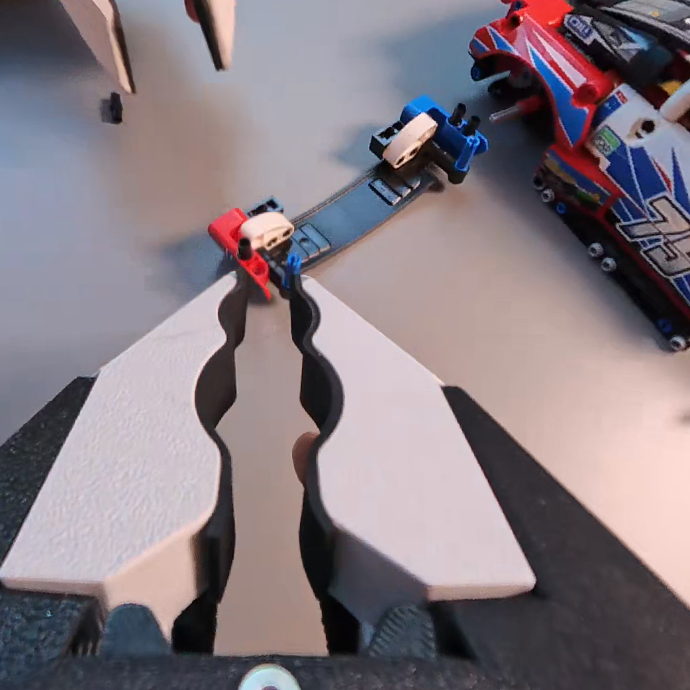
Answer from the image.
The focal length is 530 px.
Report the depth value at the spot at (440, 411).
Roughly 92 mm from the viewpoint.

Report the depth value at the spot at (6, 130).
Roughly 230 mm from the viewpoint.

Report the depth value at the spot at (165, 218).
Roughly 223 mm from the viewpoint.

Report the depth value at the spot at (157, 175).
Roughly 232 mm from the viewpoint.

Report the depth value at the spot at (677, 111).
Roughly 212 mm from the viewpoint.

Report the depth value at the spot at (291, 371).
Roughly 204 mm from the viewpoint.

